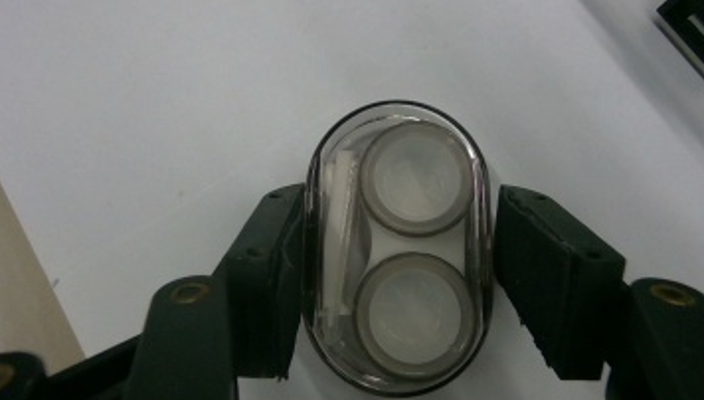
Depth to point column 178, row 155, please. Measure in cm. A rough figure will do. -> approximately 12 centimeters
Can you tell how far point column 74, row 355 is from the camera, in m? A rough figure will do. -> approximately 0.11 meters
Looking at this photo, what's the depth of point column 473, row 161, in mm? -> approximately 84 millimeters
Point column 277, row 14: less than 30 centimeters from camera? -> yep
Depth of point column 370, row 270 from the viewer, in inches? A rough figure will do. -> approximately 3 inches
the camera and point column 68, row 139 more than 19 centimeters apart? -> nope
